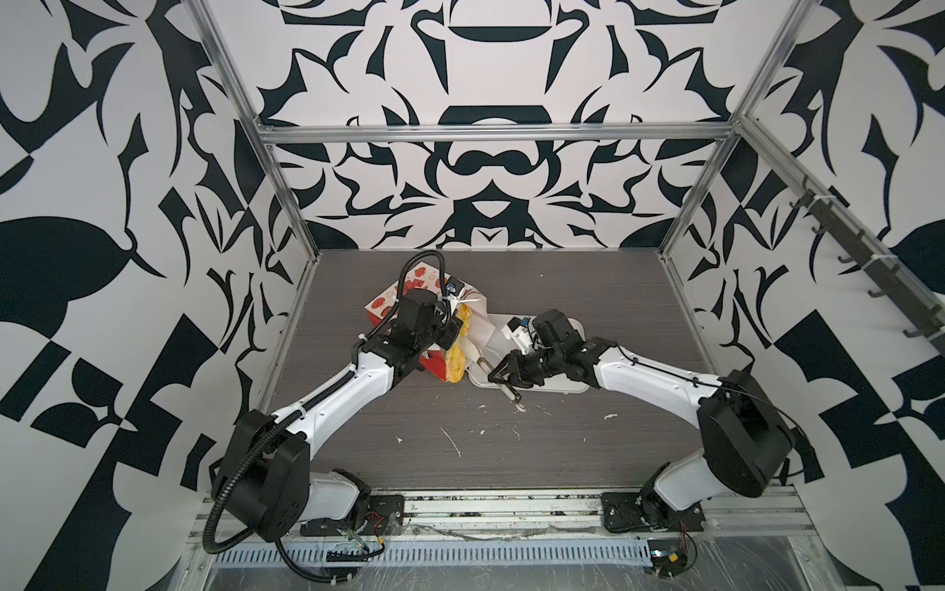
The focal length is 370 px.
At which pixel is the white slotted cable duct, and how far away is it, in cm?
(303, 554), 71.0 cm
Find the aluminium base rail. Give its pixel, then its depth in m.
(771, 513), 0.762 m
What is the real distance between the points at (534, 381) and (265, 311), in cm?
74.2
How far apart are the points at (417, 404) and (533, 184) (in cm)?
69.0
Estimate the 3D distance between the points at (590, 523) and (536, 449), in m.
0.170
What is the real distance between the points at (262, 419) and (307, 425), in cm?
5.4
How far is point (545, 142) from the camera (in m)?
0.989
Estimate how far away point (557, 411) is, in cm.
89.6
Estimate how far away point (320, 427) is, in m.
0.459
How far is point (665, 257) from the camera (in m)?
1.265
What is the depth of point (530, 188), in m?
1.103
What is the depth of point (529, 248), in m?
1.254
